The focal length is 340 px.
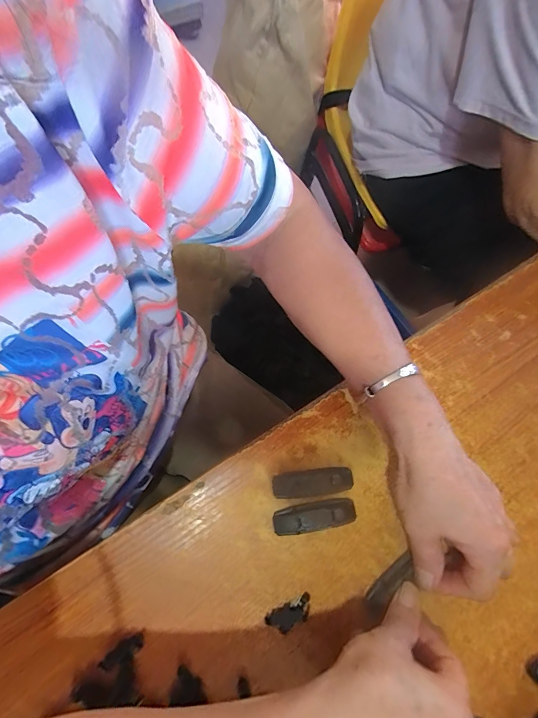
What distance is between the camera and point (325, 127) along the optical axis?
0.726 meters

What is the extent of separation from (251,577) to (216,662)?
66mm

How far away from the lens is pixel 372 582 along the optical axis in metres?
0.295

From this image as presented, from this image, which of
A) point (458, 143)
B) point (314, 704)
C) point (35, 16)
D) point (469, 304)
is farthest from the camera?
point (458, 143)

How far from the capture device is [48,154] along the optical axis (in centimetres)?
16.3

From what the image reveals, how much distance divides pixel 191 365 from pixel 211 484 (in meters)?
0.155

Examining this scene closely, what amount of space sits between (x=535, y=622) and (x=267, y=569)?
0.232 m

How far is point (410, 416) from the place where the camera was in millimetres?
245

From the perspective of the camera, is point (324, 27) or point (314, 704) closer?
point (314, 704)

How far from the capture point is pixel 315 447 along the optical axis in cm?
32.9

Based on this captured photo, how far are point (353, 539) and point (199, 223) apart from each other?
29.2 cm

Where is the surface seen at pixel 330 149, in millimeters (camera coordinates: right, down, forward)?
(129, -439, 717)

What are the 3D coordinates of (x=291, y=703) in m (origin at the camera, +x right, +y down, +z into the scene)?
(0.013, 0.193, 0.191)

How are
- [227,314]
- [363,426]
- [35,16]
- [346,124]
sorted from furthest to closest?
[227,314] → [346,124] → [363,426] → [35,16]

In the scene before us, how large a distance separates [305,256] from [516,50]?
323 mm

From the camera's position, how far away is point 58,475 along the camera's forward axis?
25.5 cm

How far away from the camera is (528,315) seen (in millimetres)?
378

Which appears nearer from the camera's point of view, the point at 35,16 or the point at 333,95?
the point at 35,16

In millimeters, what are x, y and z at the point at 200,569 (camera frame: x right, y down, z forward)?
(-59, 182, 296)

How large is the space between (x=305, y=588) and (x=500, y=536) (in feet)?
0.519

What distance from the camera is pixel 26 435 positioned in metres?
0.214

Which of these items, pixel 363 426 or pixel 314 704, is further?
pixel 363 426

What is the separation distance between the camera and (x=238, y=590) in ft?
0.951
